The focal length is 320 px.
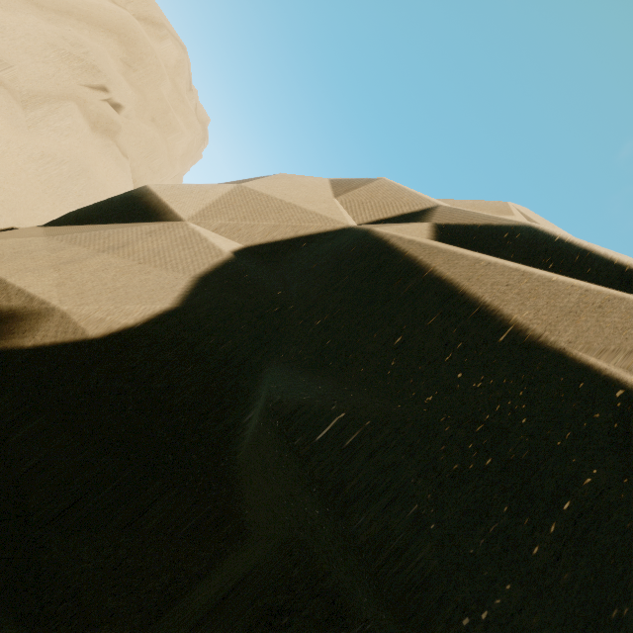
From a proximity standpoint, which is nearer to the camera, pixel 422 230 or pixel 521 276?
pixel 521 276

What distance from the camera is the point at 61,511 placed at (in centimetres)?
165

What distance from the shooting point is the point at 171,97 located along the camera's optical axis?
7586mm

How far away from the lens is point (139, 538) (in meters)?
1.58

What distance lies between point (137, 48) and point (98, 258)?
6711 millimetres

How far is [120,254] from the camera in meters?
2.31

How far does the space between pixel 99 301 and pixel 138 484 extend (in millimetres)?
1065

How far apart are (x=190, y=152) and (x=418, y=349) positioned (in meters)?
9.57

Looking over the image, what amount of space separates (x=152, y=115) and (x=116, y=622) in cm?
877

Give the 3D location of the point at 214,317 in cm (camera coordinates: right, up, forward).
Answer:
(-59, -1, 182)

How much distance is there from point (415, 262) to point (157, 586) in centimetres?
196

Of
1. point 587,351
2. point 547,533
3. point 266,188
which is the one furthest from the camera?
point 266,188

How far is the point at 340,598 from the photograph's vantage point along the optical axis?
1016mm

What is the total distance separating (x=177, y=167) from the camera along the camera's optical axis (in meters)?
8.27

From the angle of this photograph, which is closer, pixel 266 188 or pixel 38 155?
pixel 266 188

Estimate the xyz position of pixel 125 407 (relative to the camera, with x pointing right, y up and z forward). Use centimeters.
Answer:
(-104, -50, 173)

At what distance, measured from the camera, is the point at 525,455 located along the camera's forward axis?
982 mm

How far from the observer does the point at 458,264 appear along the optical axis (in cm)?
153

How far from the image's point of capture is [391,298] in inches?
61.1

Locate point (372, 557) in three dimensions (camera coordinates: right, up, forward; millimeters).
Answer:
(162, -698, 917)

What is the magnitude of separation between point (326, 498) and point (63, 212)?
6.54 meters

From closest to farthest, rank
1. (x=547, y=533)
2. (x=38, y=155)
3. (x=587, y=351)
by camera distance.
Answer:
1. (x=547, y=533)
2. (x=587, y=351)
3. (x=38, y=155)

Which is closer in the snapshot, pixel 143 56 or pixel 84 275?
pixel 84 275
